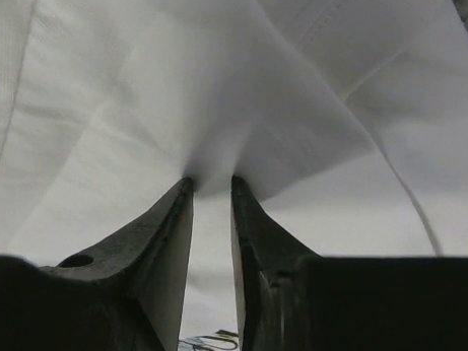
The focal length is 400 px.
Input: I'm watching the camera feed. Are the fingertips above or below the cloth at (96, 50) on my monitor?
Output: below
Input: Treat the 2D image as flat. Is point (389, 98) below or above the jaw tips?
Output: above
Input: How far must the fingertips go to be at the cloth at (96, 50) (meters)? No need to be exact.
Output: roughly 0.06 meters
